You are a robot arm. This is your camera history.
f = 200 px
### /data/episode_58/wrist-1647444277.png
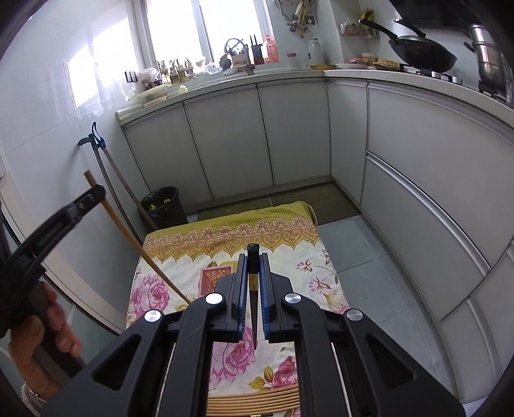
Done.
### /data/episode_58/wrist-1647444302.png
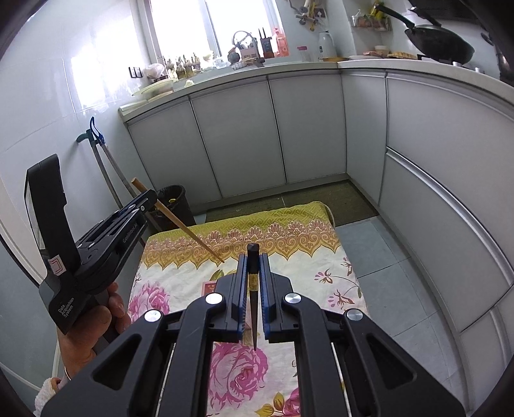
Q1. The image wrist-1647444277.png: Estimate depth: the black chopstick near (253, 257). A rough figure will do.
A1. That's 12cm.

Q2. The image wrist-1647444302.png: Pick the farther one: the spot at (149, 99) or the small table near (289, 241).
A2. The spot at (149, 99) is deeper.

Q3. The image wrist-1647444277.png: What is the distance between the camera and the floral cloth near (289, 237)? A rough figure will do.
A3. That's 58cm.

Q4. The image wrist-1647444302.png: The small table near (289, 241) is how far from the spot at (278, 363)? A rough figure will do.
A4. It comes to 32cm.

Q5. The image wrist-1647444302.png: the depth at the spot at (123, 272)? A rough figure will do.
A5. Somewhere near 69cm.

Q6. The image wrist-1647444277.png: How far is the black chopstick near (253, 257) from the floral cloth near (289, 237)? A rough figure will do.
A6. 48cm

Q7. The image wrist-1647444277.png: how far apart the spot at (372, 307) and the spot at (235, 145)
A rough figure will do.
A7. approx 106cm

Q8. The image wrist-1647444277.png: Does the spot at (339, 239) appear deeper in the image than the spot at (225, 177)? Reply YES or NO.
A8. NO

